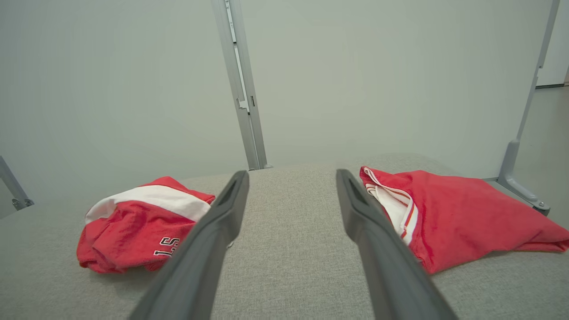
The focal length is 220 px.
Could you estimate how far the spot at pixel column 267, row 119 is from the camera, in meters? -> Close to 0.696 m.
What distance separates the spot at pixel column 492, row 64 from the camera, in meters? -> I'd estimate 0.627 m.
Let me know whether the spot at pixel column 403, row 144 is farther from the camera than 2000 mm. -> No
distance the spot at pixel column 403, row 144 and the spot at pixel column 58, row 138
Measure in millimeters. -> About 1174 mm apart.
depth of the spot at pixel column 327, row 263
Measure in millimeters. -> Roughly 255 mm.
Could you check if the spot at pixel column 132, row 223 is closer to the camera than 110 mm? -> No
